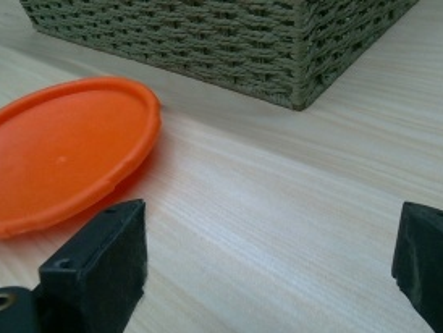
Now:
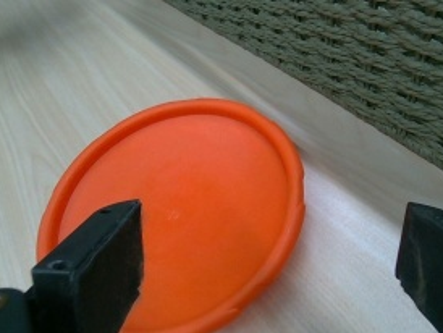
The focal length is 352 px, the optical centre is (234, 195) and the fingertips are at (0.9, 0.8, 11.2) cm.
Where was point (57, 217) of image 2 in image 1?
out of view
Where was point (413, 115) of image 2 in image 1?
[232, 61]
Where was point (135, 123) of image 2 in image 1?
[18, 106]
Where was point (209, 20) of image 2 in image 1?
[88, 39]
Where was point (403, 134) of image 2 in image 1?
[233, 82]
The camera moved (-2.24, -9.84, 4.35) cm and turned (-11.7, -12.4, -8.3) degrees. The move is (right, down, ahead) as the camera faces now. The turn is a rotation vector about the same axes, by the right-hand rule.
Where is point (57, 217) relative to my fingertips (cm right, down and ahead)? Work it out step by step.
In image 1: out of view, so can't triangulate
Depth by eye ≈ 20.2 cm
Right of the camera = (x - centre x) * depth / focal length = (57 - 234) * 20.2 / 352 = -10.2 cm
Down from the camera = (y - centre y) * depth / focal length = (217 - 195) * 20.2 / 352 = 1.3 cm
From the fingertips = (right, down, depth) - fingertips = (-10.2, 1.3, 20.2) - (0.9, 0.8, 11.2) = (-11.1, 0.5, 9.0) cm
Is that point where the fingertips would close? no
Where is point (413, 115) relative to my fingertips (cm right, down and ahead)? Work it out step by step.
In image 1: (232, 61)
Lens distortion: small
With the camera's turn undone = (232, 61) rotated by (11.7, 12.4, 8.3) degrees = (342, -28)
Disparity in y = -28 - 115 = -143 px
Pixels from centre = -28 - 195 = -223 px
Depth = (focal length * move down - pixels from centre * move ahead) / disparity = (352 * (-9.84) - (-223) * 4.35) / (-143) = (-3463.68 - (-970.05)) / (-143) = -2493.63 / (-143) = 17.4 cm
Right of the camera = (x - centre x) * depth / focal length = (413 - 234) * 17.4 / 352 = 8.8 cm
Down from the camera = (y - centre y) * depth / focal length = (115 - 195) * 17.4 / 352 = -4.0 cm
From the fingertips = (right, down, depth) - fingertips = (8.8, -4.0, 17.4) - (0.9, 0.8, 11.2) = (7.9, -4.8, 6.2) cm
Is that point where the fingertips would close? no
